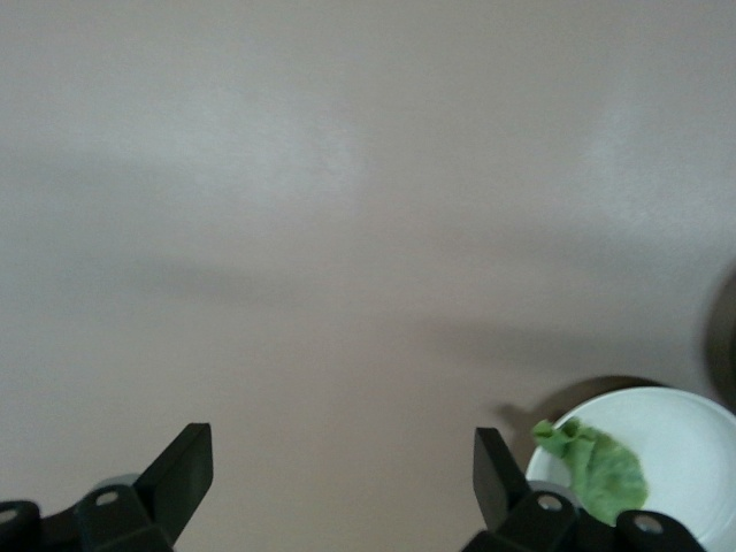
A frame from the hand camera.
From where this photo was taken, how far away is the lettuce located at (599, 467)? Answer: 15.7 inches.
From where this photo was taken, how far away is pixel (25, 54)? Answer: 15.5 inches.
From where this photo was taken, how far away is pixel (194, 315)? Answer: 16.8 inches.
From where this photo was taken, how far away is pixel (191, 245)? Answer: 16.3 inches.
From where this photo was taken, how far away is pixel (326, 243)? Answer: 15.7 inches.
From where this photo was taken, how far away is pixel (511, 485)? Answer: 4.5 inches.
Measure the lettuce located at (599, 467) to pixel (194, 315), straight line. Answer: 15.8 inches.
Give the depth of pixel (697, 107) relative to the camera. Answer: 13.7 inches.
